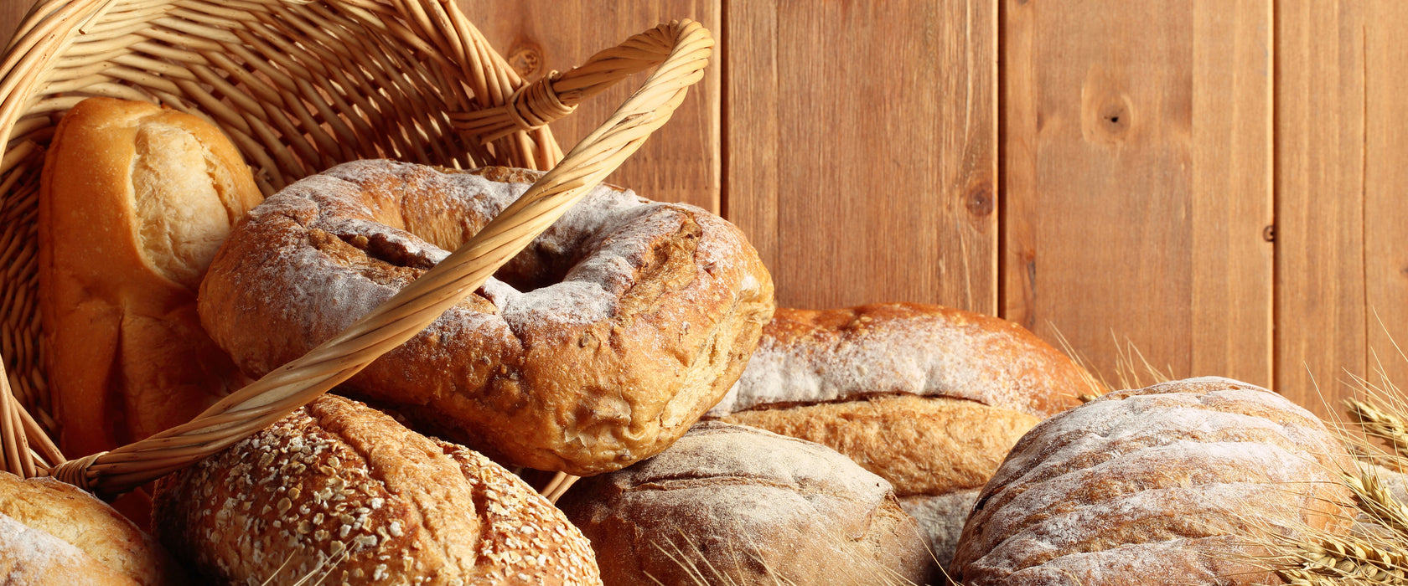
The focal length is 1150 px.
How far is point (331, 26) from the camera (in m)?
0.667
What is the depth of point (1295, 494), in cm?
44.7
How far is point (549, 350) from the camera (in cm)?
50.7
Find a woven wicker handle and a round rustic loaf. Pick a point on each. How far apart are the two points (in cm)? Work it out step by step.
Woven wicker handle: at (428, 290), depth ≈ 43.0 cm
Round rustic loaf: at (525, 329), depth ≈ 51.2 cm
Gap across the image ≈ 2.9 cm
Depth gap = 51.2 − 43.0 = 8.2 cm
Total distance = √(gap across the image² + depth gap²) = √(2.9² + 8.2²) = 8.7 cm
